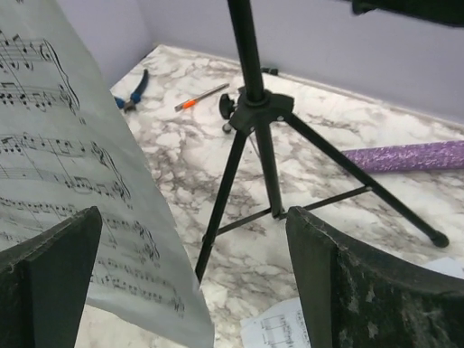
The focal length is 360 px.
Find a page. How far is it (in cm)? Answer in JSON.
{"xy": [10, 89], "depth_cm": 14.2}
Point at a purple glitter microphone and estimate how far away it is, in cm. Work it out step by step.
Location: (456, 155)
Endpoints: (416, 144), (418, 170)
Apparent size = sqrt((418 - 416)^2 + (170 - 144)^2) = 26 px
True size ≈ 3.8 cm
Depth = focal length * true size / apparent size = 360 * 3.8 / 26 = 52.6 cm
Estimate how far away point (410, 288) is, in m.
0.062
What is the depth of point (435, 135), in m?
0.580
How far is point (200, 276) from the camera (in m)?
0.442
